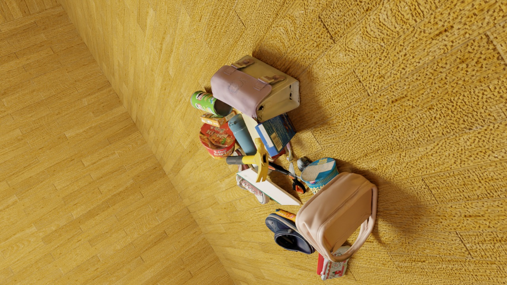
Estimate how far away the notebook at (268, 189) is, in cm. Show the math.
Edges: (243, 170), (294, 205)
Actual size across the view: about 21.2 cm
Apparent size = sqrt((294 - 243)^2 + (205 - 170)^2) = 62 px
Focal length: about 360 px
Depth = focal length * actual size / apparent size = 360 * 21.2 / 62 = 123.1 cm
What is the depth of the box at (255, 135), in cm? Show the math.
Edges: (240, 114), (290, 150)
Actual size across the view: about 18.6 cm
Apparent size = sqrt((290 - 240)^2 + (150 - 114)^2) = 62 px
Depth = focal length * actual size / apparent size = 360 * 18.6 / 62 = 108.0 cm
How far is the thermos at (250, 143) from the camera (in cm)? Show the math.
Edges: (238, 114), (264, 180)
Actual size across the view: about 23.7 cm
Apparent size = sqrt((264 - 238)^2 + (180 - 114)^2) = 71 px
Depth = focal length * actual size / apparent size = 360 * 23.7 / 71 = 120.2 cm
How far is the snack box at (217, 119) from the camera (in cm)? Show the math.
Edges: (200, 118), (236, 114)
Actual size across the view: about 12.9 cm
Apparent size = sqrt((236 - 200)^2 + (118 - 114)^2) = 36 px
Depth = focal length * actual size / apparent size = 360 * 12.9 / 36 = 129.0 cm
